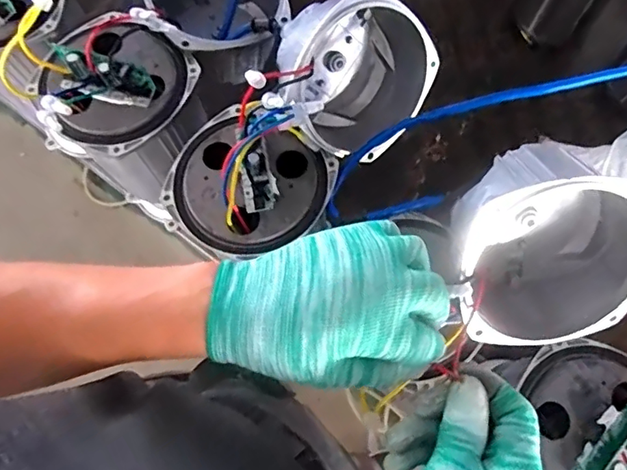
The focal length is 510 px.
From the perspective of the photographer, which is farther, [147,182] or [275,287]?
[147,182]

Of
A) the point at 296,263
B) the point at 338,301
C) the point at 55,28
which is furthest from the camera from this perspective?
the point at 55,28

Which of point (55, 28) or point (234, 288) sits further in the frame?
point (55, 28)

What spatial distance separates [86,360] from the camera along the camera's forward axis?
331 millimetres

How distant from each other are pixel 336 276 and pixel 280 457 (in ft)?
0.507

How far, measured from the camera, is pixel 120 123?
1.561 ft

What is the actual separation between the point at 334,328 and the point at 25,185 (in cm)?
199.0

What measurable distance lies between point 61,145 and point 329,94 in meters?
0.420

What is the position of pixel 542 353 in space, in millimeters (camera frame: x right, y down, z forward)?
(183, 94, 395)

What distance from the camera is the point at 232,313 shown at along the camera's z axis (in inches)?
12.43

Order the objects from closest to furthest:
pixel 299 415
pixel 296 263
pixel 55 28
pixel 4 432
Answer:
pixel 4 432
pixel 296 263
pixel 299 415
pixel 55 28

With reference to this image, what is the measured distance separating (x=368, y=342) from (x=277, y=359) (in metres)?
0.056

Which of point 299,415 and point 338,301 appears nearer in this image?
point 338,301

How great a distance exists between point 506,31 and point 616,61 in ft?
0.550

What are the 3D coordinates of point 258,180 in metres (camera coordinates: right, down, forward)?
(-0.042, -0.043, 0.410)

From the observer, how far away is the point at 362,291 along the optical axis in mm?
295

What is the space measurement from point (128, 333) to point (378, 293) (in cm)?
15.4

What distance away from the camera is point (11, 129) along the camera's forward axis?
182.4 centimetres

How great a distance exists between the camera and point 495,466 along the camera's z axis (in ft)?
0.925

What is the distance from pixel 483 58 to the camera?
742mm

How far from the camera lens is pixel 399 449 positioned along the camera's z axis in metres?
0.318

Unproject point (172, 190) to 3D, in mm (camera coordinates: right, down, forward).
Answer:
(-118, -39, 449)

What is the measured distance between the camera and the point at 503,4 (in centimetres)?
76.9
